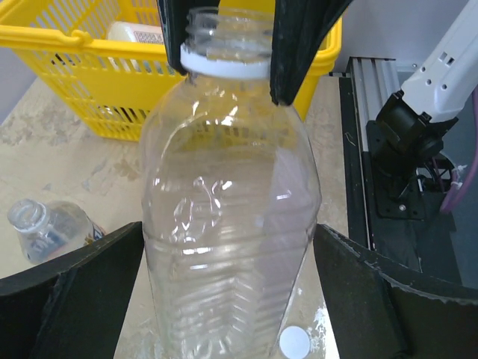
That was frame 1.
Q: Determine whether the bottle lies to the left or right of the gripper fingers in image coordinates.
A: left
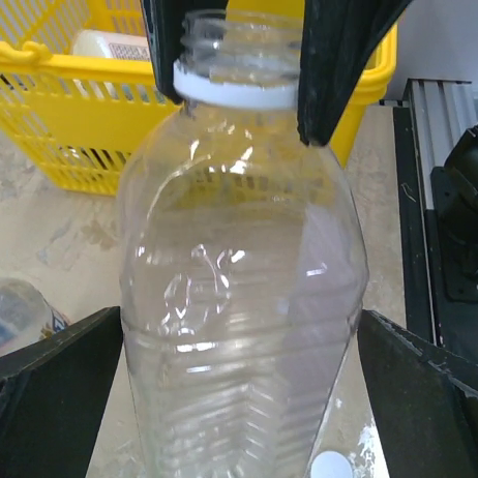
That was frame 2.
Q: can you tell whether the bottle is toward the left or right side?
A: left
